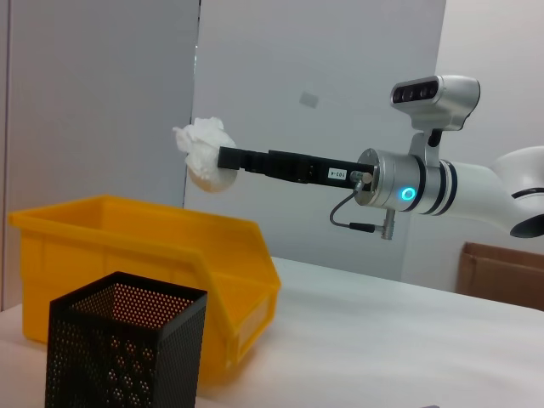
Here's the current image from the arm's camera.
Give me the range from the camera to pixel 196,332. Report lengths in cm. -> The depth is 34.3 cm.
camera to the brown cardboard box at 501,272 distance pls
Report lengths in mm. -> Roughly 2501 mm from the viewpoint.
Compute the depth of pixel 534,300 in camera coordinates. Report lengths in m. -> The depth is 2.497 m.
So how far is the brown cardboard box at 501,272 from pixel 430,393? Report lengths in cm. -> Somewhere around 225.7 cm.
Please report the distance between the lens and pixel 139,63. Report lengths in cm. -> 71.4 cm, roughly.
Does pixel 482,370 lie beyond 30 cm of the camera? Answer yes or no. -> yes
